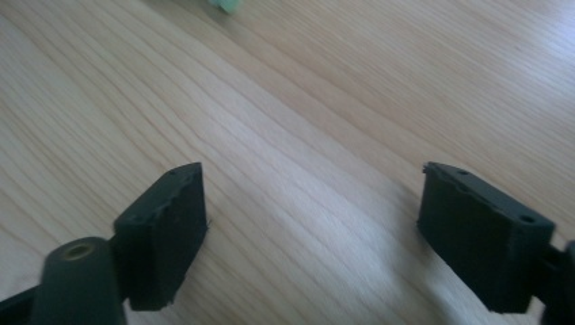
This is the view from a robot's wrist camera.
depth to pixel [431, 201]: 83 millimetres
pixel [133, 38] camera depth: 144 millimetres
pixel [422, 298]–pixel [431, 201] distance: 34 millimetres
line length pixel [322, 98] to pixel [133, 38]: 98 millimetres
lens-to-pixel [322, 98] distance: 126 millimetres
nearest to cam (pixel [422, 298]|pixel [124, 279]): pixel [124, 279]
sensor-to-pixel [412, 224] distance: 103 millimetres
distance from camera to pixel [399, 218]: 104 millimetres
